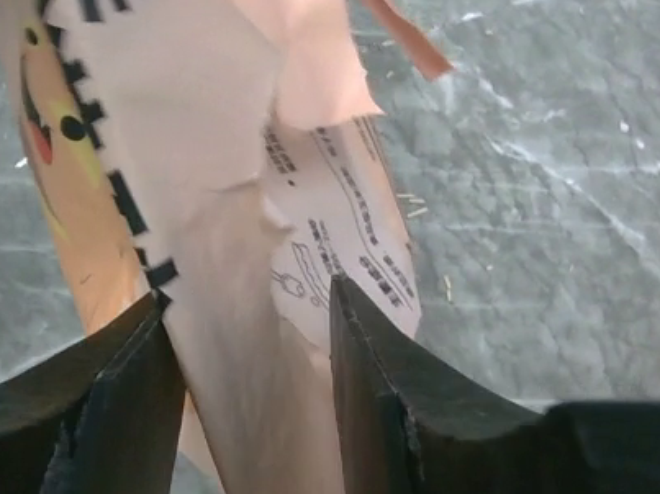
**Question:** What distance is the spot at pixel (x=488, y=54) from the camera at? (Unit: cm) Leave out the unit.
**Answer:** 28.9

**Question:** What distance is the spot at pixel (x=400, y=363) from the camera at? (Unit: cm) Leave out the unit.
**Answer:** 9.5

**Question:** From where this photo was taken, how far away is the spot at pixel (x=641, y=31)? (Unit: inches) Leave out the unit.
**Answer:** 11.7

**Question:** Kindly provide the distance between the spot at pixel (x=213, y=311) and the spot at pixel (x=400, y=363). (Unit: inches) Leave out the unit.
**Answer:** 1.5

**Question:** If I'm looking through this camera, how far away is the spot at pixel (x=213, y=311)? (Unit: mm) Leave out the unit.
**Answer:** 116

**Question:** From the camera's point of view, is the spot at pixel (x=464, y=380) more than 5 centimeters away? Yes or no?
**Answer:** yes

